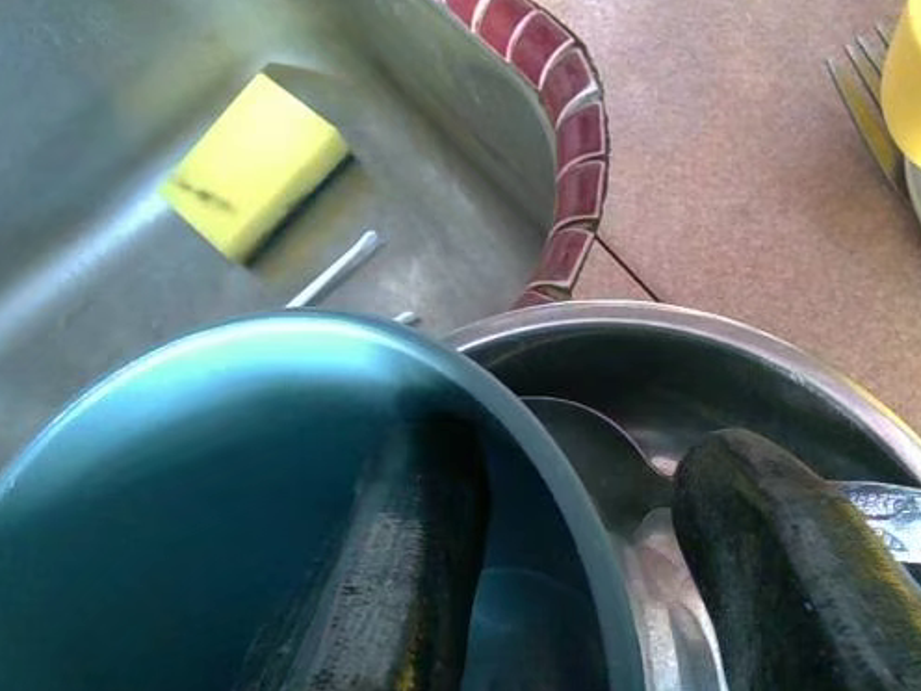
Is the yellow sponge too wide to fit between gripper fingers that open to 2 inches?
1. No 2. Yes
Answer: 2
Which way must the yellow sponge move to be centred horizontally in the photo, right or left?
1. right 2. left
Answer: 1
